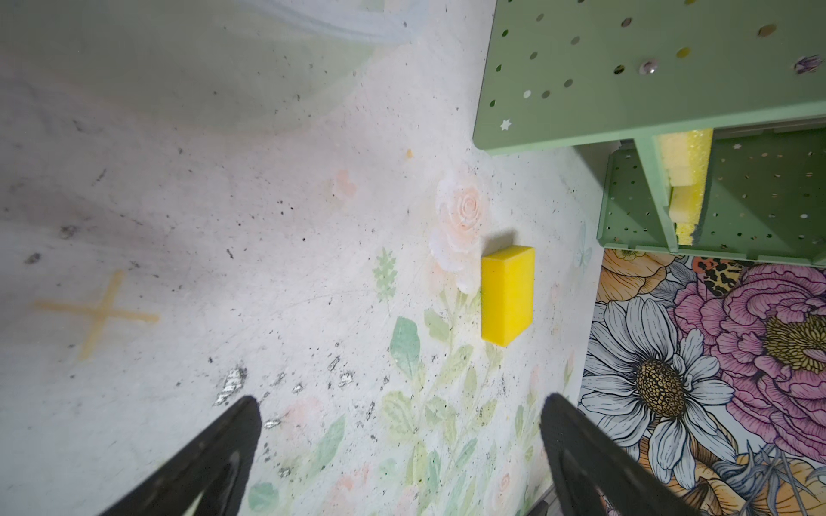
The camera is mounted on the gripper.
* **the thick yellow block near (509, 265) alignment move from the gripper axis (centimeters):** 10.5 to the right, 5.2 down
